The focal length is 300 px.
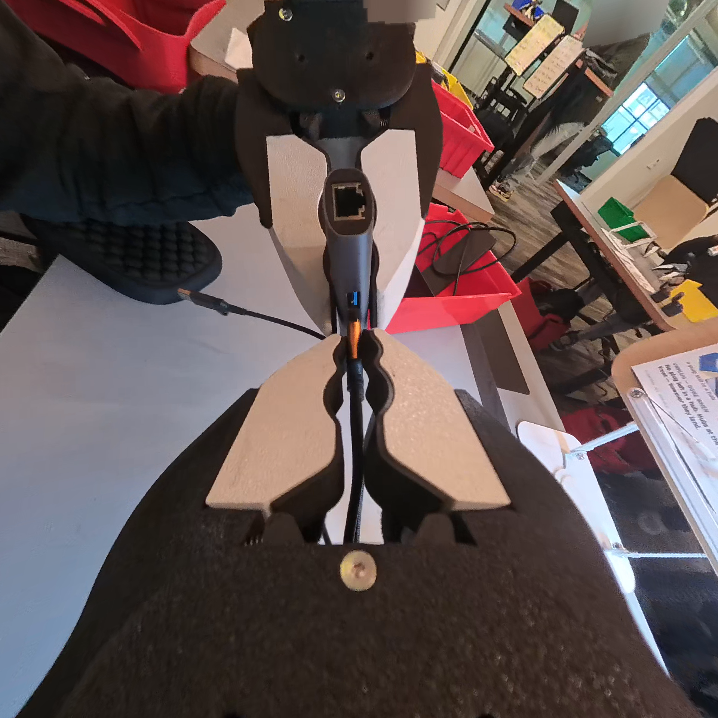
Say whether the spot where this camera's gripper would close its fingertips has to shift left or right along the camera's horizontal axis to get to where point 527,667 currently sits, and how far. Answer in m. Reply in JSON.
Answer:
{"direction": "right", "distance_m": 0.023}

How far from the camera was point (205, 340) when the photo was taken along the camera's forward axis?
328mm

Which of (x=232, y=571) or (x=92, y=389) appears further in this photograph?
(x=92, y=389)

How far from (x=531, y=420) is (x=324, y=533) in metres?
0.412

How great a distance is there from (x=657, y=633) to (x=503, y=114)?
14.113 ft

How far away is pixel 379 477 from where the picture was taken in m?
0.072

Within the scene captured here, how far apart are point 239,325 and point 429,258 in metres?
0.398

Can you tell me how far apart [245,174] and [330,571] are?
0.151 meters

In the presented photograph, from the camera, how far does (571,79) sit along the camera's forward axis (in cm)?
244.5

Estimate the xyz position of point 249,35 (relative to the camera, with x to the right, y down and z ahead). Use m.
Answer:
(-0.049, -0.145, 0.135)

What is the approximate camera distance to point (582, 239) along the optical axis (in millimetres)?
1778

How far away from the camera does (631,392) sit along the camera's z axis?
37.7cm

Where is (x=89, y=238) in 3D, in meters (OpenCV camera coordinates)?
(-0.274, -0.123, 0.306)

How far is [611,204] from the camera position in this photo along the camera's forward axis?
1896 millimetres

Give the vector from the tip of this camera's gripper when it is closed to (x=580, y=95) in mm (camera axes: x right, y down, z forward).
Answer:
(1888, -2240, 2427)

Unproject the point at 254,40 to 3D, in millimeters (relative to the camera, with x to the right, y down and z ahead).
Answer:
(-45, -138, 131)

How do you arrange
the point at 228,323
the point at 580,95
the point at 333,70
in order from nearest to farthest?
the point at 333,70 → the point at 228,323 → the point at 580,95

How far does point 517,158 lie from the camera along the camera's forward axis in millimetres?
3328

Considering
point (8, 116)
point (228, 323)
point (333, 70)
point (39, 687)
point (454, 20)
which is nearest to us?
point (39, 687)

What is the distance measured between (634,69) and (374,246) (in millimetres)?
6189

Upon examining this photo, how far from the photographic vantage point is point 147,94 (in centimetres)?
22.2

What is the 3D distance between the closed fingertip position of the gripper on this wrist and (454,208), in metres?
0.804

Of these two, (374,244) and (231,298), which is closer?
(374,244)

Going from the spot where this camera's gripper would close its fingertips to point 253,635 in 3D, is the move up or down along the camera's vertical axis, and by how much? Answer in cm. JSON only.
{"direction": "down", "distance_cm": 4.7}

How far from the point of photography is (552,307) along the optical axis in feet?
6.489

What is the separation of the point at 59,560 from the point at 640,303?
1.943 metres
